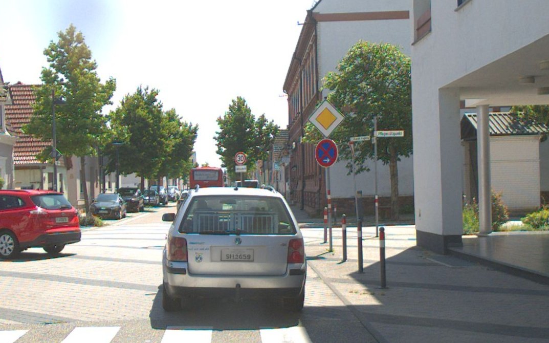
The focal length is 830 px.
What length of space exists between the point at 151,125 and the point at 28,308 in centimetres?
5367

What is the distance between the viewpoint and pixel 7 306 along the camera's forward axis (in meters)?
10.6

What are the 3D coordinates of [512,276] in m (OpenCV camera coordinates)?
(3.54, 1.50, 12.51)

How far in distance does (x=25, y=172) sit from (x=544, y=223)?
3083 centimetres

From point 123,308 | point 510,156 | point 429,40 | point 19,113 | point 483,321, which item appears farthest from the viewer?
point 19,113

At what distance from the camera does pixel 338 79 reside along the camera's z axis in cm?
3299

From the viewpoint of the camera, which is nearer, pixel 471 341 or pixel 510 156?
pixel 471 341

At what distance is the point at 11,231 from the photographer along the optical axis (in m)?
17.8

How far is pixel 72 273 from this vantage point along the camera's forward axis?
14.4 m

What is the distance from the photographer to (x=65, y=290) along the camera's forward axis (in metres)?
12.1

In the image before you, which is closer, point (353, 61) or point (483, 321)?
point (483, 321)

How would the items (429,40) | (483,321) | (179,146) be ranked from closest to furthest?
(483,321), (429,40), (179,146)

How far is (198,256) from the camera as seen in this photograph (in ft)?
29.3

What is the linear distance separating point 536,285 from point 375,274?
289 cm

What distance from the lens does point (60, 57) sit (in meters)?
39.4

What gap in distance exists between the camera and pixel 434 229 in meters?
17.4

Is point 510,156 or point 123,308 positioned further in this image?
point 510,156

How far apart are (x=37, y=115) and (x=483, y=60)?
30.5 metres

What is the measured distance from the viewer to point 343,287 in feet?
39.5

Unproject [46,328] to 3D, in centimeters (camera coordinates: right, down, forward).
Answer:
(-247, 162, 880)

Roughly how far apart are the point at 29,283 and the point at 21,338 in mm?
5088

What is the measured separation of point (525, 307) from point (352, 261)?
6.34 m

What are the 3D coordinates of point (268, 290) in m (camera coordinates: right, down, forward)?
(-0.06, 1.22, 8.95)
